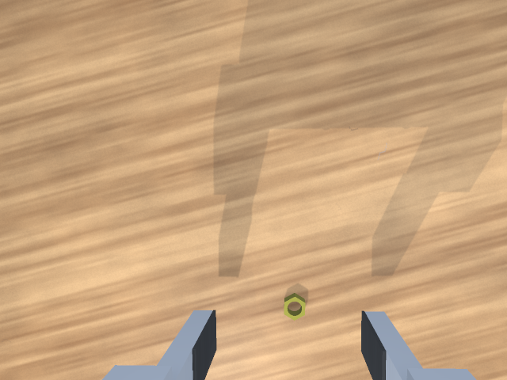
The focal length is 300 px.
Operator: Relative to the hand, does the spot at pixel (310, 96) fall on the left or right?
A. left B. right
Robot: B
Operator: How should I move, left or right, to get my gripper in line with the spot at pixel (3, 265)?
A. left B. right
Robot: A
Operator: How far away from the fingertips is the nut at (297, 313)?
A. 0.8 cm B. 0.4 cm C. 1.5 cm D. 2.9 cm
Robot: D
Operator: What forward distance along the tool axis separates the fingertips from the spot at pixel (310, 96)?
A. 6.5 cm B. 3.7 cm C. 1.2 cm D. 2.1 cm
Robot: B
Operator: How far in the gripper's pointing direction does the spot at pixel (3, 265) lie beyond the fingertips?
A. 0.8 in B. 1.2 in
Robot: B
